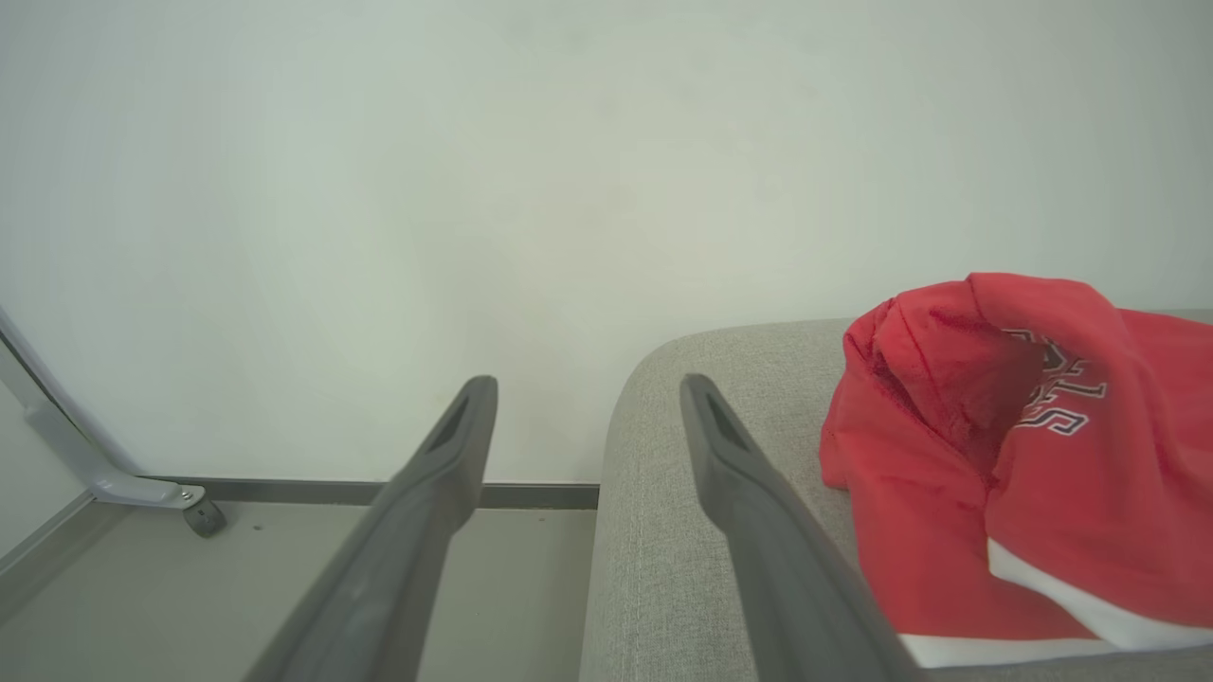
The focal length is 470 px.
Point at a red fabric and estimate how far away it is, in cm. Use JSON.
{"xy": [1080, 484], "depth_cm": 13.3}
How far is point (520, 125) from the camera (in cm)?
41.8
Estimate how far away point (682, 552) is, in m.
0.245
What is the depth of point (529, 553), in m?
0.648
